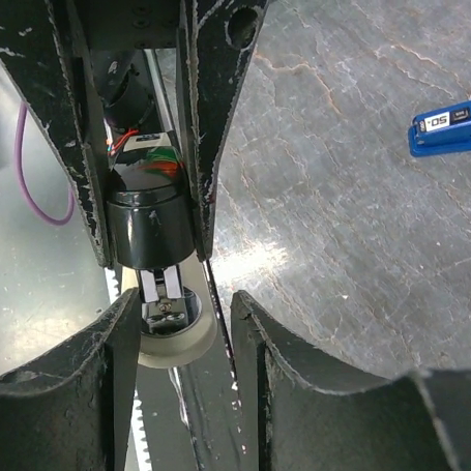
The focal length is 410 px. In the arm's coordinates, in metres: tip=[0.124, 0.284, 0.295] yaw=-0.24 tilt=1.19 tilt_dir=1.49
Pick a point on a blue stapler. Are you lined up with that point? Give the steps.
Blue stapler: at (467, 118)
Going straight down, the gripper lands at: (185, 297)
Offset right in the picture ≈ 0.172 m
Offset up in the picture ≈ 0.179 m
Picture right, in the arm's axes = (cos(yaw), sin(yaw)) = (cos(-0.24), sin(-0.24)) = (0.971, -0.238)
Picture up, in the arm's axes = (-sin(yaw), cos(yaw)) = (0.238, 0.971)
Move = offset right × picture right + offset up × picture up = 0.172 × (0.971, -0.238) + 0.179 × (0.238, 0.971) = (0.210, 0.133) m
New position = tip + move = (0.124, 0.284) + (0.210, 0.133) = (0.334, 0.417) m
Length of the move = √(0.210² + 0.133²) = 0.249 m
Lined up (within 0.02 m)? 0.249 ≥ 0.02, so no
